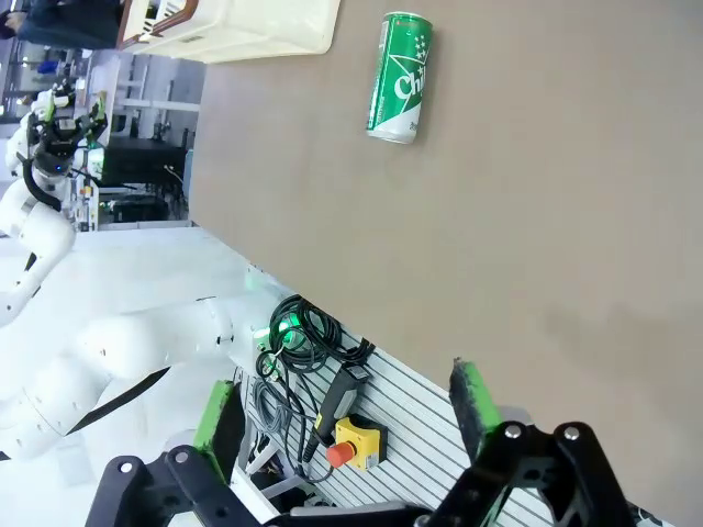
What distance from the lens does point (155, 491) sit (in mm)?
89

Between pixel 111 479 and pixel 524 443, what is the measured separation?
0.120 m

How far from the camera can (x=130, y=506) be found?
0.264 ft

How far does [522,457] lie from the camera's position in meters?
0.101

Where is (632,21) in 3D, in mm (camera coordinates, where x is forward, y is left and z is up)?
(205, -232, 202)

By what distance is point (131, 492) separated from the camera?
8.3cm

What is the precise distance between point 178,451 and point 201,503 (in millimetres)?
23

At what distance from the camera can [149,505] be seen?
3.51 inches

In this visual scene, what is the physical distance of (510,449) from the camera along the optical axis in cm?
10.3

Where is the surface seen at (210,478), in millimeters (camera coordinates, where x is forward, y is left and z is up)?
(91, 35, -53)

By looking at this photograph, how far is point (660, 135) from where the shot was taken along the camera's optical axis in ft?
0.708

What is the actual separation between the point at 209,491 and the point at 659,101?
1.156 ft

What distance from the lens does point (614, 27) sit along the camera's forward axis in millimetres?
218

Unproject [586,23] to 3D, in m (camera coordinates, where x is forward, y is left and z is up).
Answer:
(0.236, -0.201, 0.207)

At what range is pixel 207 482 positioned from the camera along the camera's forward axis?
8.9 cm
